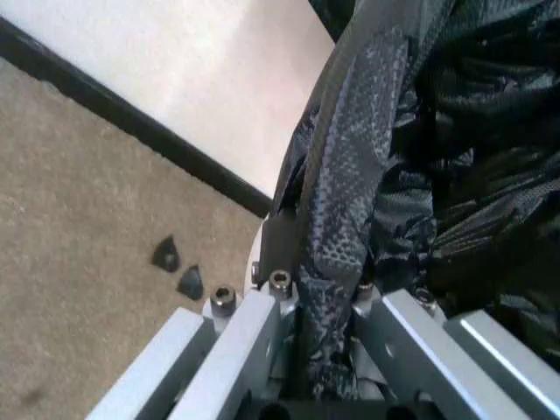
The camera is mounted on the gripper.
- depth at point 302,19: 35 cm
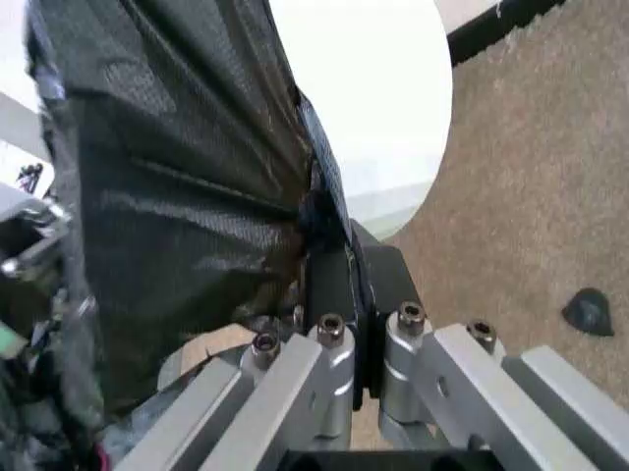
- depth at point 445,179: 52 cm
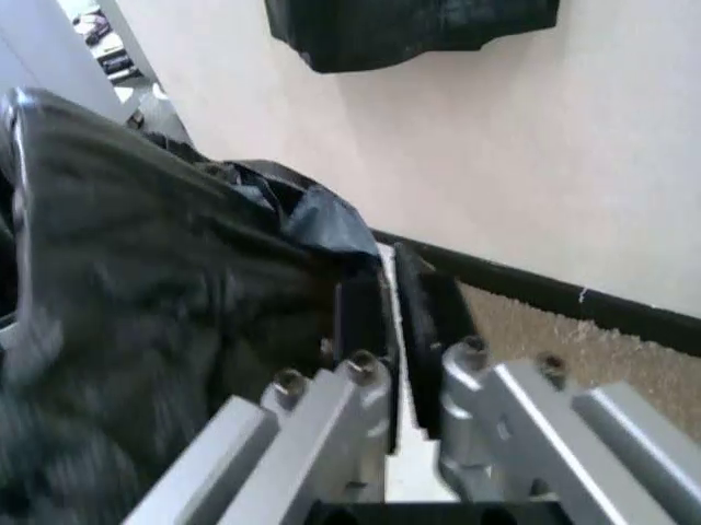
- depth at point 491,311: 57 cm
